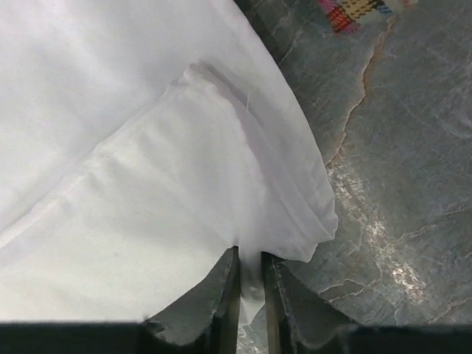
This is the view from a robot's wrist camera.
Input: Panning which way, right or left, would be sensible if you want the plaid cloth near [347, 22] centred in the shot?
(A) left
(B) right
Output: B
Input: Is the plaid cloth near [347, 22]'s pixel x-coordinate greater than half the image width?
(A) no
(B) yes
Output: B
